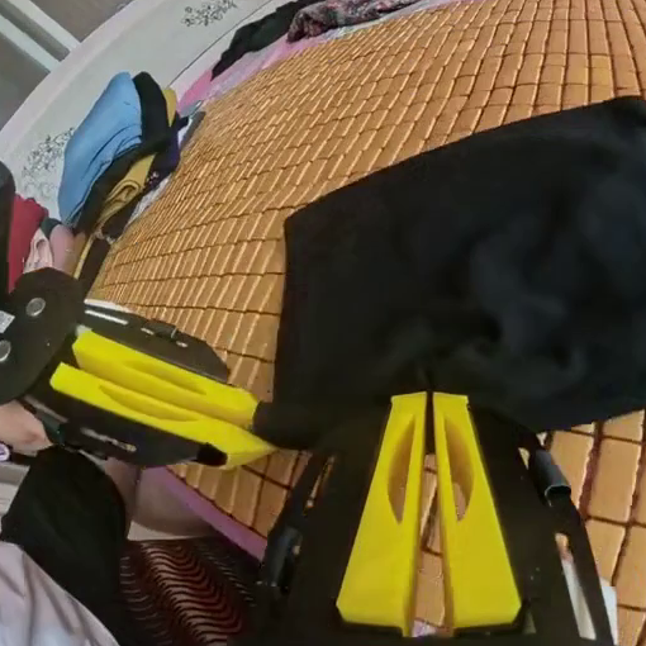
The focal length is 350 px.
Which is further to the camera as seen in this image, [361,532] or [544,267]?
[544,267]

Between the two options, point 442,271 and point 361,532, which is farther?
point 442,271

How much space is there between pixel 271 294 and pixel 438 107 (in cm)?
23.0

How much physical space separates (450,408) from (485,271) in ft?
0.34

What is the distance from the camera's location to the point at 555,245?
0.16 m

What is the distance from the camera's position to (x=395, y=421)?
9.8 cm

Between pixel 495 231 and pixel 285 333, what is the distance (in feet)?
0.50

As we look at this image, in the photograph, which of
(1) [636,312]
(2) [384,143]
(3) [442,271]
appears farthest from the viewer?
(2) [384,143]

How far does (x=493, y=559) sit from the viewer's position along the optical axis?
0.169 ft

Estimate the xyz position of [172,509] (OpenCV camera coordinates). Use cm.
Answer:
(-24.0, 25.8, 47.2)

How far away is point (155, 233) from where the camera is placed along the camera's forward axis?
56.2 cm

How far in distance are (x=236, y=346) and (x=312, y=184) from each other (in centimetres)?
17.1

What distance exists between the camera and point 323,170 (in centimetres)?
34.6

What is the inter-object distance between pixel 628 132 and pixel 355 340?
0.752ft

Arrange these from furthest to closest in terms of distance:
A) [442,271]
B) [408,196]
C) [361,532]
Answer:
[408,196] → [442,271] → [361,532]

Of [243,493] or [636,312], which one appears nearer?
[636,312]

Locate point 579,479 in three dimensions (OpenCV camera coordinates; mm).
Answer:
(106, 64, 111)

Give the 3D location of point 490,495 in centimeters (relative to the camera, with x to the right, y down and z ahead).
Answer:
(3.6, 3.8, 6.6)

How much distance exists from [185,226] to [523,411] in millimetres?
478

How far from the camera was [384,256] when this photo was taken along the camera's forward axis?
230 mm

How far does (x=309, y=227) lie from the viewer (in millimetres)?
299

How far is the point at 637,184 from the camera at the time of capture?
14.3 centimetres

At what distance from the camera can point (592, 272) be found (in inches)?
5.54
